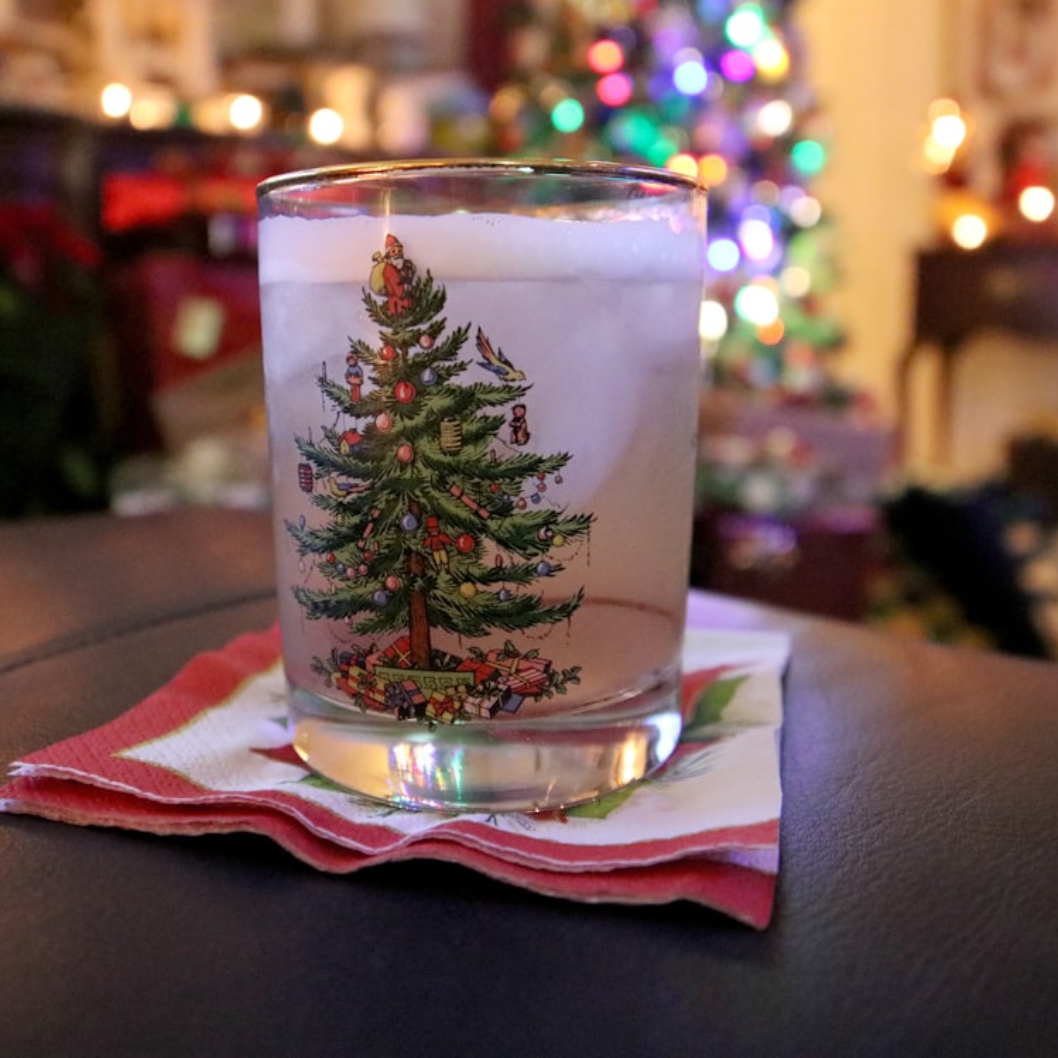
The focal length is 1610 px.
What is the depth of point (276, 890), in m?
0.273
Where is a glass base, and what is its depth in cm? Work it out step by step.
Pixel: (490, 753)
Opposite edges: (301, 756), (674, 747)
Size in the image = √((674 − 301)² + (756 − 747)²) = 373 px
Physical size ≈ 7.0 cm
Distance = focal length × physical size / size in the image = 1610 × 7.0 / 373 = 30.2 cm
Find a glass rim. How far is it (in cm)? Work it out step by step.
Pixel: (475, 170)
Opposite edges: (254, 187), (699, 182)
Size in the image = √((699 − 254)² + (187 − 182)²) = 445 px
Physical size ≈ 8.1 cm
Distance = focal length × physical size / size in the image = 1610 × 8.1 / 445 = 29.3 cm
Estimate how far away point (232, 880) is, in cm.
27.6
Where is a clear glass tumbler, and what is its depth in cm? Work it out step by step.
Pixel: (485, 472)
Opposite edges: (479, 161), (485, 805)
Size in the image = √((485 − 479)² + (805 − 161)²) = 644 px
Physical size ≈ 11.9 cm
Distance = focal length × physical size / size in the image = 1610 × 11.9 / 644 = 29.8 cm
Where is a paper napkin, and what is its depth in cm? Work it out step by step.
Pixel: (343, 831)
Opposite edges: (10, 769), (779, 803)
Size in the image = √((779 − 10)² + (803 − 769)²) = 770 px
Physical size ≈ 14.3 cm
Distance = focal length × physical size / size in the image = 1610 × 14.3 / 770 = 29.9 cm
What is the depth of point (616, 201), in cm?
30.4
